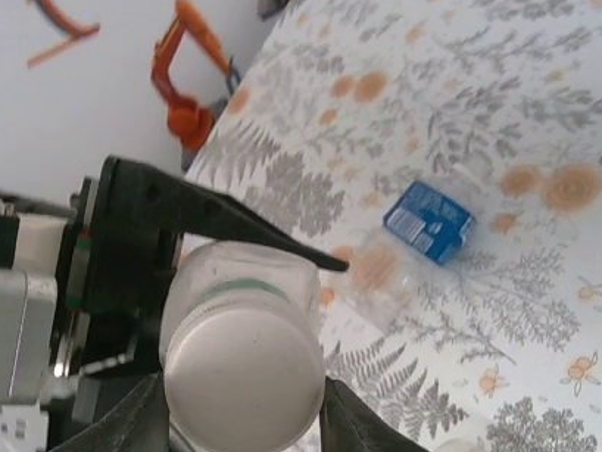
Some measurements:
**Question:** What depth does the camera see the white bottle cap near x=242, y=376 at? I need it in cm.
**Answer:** 13.8

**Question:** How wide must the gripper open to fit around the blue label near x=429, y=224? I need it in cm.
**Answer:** 6.3

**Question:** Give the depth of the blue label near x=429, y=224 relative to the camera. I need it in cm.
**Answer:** 45.0

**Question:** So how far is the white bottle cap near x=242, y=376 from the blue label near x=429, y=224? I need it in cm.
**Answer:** 35.2

